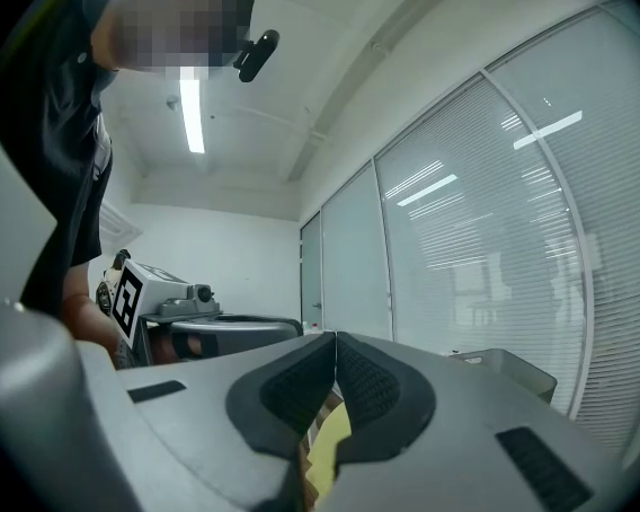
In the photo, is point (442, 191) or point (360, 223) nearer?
point (442, 191)

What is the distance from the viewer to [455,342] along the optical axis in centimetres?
71.1

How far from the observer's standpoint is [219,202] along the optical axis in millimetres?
2711

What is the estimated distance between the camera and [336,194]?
201.7cm

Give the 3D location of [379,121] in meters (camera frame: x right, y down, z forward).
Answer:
(0.550, -1.296, 1.305)

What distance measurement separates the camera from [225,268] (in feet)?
8.499

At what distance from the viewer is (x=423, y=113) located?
2.846ft

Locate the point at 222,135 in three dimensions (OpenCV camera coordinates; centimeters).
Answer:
(-156.3, -184.5, 214.5)

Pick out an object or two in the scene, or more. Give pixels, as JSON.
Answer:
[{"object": "basket", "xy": [509, 370]}]

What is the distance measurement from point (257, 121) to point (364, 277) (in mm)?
2585

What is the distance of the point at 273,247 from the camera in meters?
2.966

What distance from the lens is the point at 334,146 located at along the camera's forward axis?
2127 millimetres

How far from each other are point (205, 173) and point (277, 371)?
12.011ft

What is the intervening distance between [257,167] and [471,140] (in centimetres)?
331.0

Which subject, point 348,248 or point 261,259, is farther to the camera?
point 261,259

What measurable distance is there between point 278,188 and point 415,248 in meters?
2.940

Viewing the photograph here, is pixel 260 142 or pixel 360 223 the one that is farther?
pixel 260 142

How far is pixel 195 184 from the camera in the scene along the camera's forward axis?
8.431 ft
